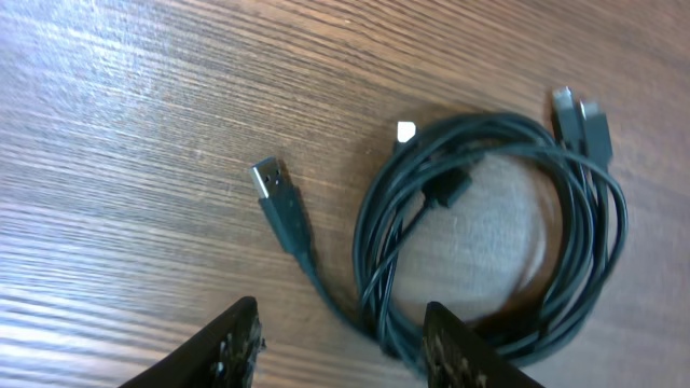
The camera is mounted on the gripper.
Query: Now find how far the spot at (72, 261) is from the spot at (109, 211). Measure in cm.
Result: 2.5
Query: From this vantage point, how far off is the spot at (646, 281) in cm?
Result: 19.2
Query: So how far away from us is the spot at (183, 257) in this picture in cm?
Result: 14.3
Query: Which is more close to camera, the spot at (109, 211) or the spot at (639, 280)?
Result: spot at (109, 211)
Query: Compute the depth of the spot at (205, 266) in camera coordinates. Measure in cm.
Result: 14.6
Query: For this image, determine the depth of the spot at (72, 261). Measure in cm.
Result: 13.6
